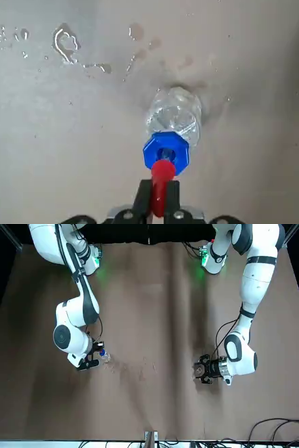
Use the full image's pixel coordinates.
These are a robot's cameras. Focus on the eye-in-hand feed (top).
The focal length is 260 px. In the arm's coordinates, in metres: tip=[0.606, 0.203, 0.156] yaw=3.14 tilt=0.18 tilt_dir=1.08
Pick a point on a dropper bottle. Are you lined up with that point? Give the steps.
Dropper bottle: at (171, 124)
Where the gripper would land: (168, 162)
Offset right in the picture: about -0.003 m
Offset up in the picture: about 0.010 m
Picture right, in the arm's axes = (cos(yaw), sin(yaw)) = (cos(3.14), sin(3.14)) = (-1.000, 0.002)
Picture up, in the arm's axes = (-sin(yaw), cos(yaw)) = (-0.002, -1.000)
Move = offset right * picture right + offset up * picture up = -0.003 * (-1.000, 0.002) + 0.010 * (-0.002, -1.000) = (0.003, -0.010) m
New position = tip + move = (0.606, 0.203) + (0.003, -0.010) = (0.609, 0.193) m
Distance to move = sqrt(0.003^2 + (-0.010)^2) = 0.010 m
Lined up (within 0.02 m)? 0.010 < 0.02, so yes
